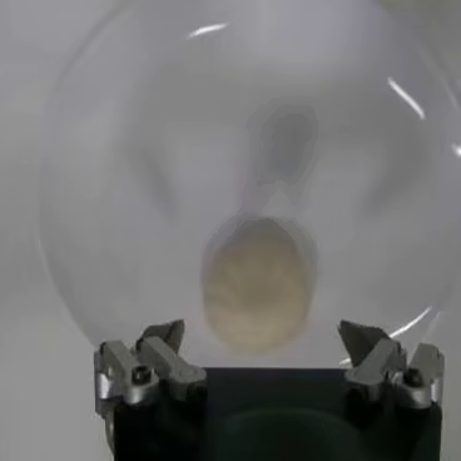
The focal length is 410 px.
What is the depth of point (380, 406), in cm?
14.4
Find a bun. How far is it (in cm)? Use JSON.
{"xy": [256, 282], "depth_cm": 31.3}
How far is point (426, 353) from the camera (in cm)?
16.5
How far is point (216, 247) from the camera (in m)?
0.310
